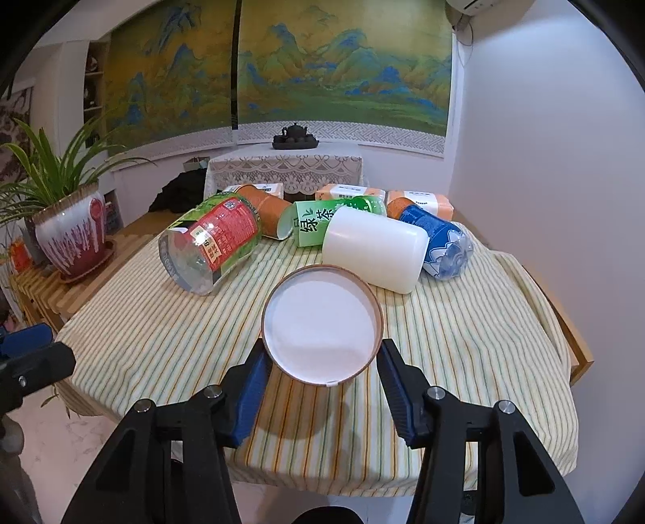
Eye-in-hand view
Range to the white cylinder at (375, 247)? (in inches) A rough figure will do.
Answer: 9 in.
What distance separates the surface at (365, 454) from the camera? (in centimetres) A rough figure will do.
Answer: 13 cm.
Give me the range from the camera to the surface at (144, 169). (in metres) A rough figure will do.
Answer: 1.62 m.
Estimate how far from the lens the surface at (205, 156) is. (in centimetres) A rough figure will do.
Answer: 159 cm.
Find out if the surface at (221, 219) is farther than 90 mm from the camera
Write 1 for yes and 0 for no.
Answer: 1
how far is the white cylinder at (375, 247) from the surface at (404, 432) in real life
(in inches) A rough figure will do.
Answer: 7 in.
